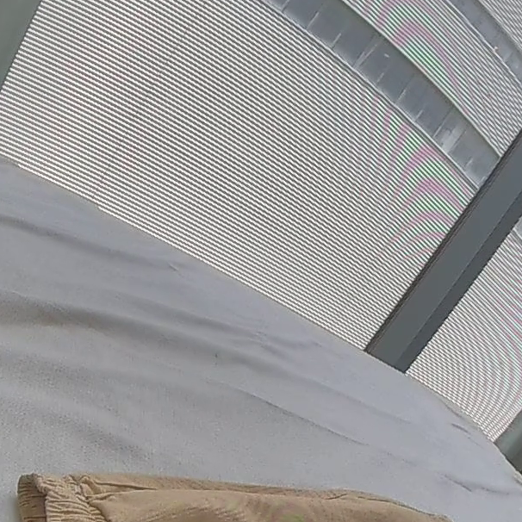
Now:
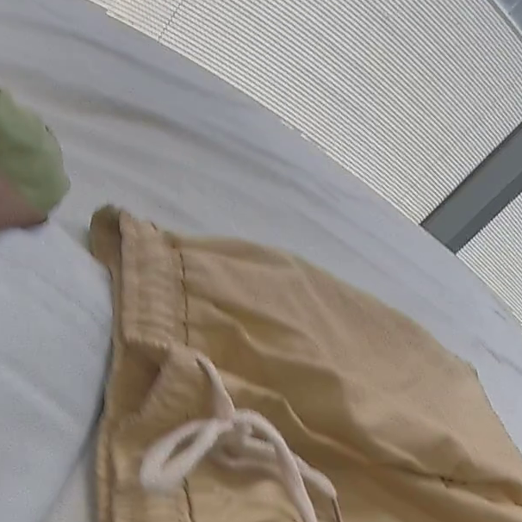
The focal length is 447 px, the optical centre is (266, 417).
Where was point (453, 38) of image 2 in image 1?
[373, 165]
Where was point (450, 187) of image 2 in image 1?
[391, 305]
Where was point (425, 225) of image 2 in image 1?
[371, 349]
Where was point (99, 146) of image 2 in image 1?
[23, 373]
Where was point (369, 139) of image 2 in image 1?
[306, 275]
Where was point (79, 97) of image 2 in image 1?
[1, 306]
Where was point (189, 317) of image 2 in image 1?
out of view
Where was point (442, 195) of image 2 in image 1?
[384, 315]
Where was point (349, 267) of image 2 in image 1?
[307, 446]
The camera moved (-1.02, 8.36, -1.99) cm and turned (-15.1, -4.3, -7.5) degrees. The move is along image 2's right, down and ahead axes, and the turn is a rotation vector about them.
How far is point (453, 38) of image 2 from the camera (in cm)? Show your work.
Same point in image 1: (373, 165)
Lens distortion: too large to triangulate
Depth by eye: about 93.4 cm
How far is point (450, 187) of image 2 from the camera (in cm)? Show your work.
Same point in image 1: (391, 305)
Lens distortion: too large to triangulate
Depth by eye: about 131.2 cm
